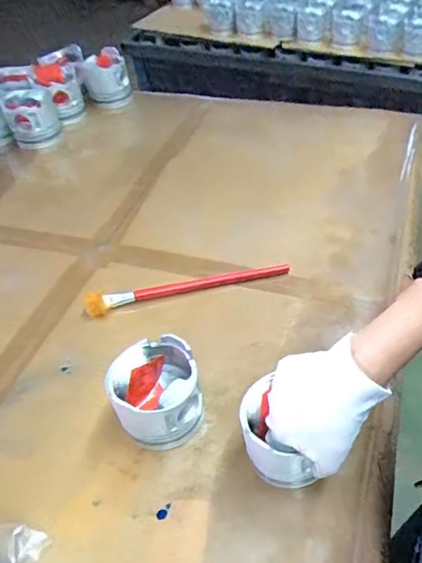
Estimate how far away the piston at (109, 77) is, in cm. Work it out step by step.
Opposite edges: (106, 47), (106, 108)
Physical span ≈ 13.3 cm
Apparent span = 108 - 47 = 61 px
Focal length ≈ 480 px
Distance = focal length · physical span / apparent span = 480 · 13.3 / 61 = 104.7 cm
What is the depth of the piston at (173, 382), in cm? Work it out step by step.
Opposite edges: (164, 334), (164, 449)
Physical span ≈ 12.5 cm
Apparent span = 449 - 334 = 115 px
Distance = focal length · physical span / apparent span = 480 · 12.5 / 115 = 52.2 cm
